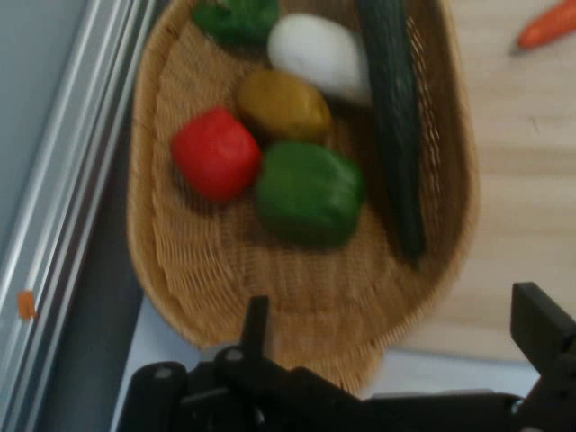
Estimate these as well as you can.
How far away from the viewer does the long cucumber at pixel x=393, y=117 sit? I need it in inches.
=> About 16 in.
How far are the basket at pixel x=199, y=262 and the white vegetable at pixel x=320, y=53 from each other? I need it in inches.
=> About 8 in.
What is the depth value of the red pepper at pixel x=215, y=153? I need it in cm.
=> About 43 cm.
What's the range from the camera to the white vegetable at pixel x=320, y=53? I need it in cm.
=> About 45 cm.
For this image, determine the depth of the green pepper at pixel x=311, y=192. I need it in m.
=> About 0.41 m.
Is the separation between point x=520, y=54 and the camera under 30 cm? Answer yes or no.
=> No.
